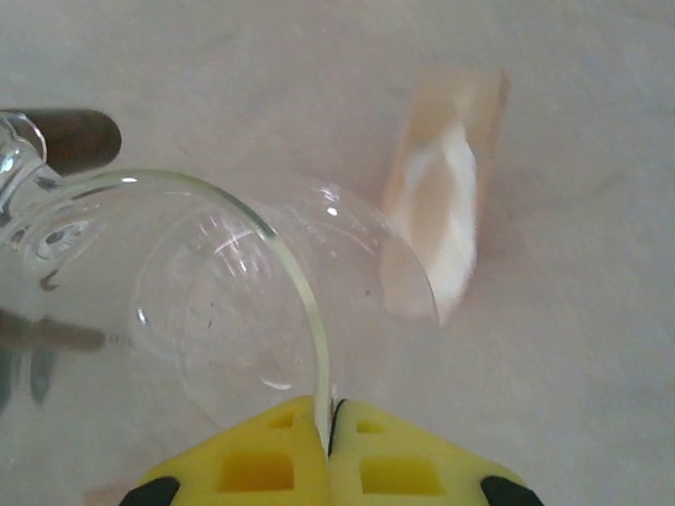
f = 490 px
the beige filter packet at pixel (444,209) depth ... 279 mm.
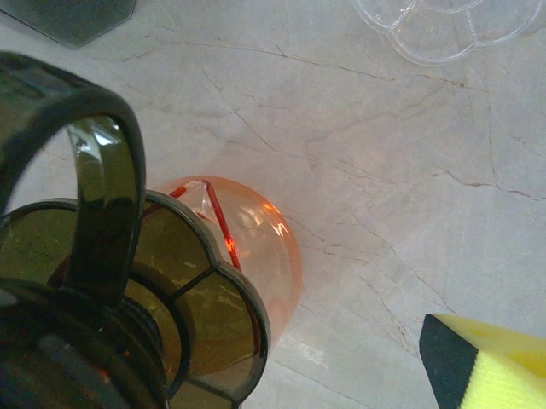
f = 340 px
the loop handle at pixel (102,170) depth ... 61 mm.
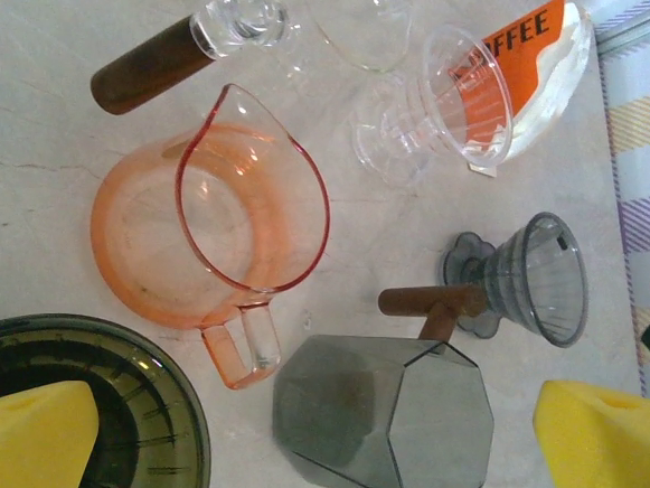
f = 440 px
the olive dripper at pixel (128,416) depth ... 169 mm.
